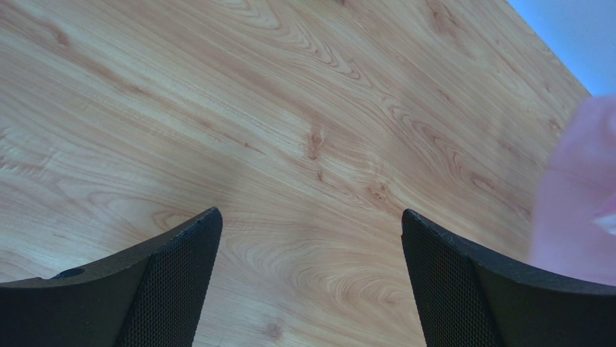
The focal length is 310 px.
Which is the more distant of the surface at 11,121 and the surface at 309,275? surface at 309,275
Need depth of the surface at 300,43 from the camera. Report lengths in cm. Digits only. 31.5
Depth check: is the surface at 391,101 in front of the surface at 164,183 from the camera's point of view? No.
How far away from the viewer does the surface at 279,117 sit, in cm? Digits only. 29.2
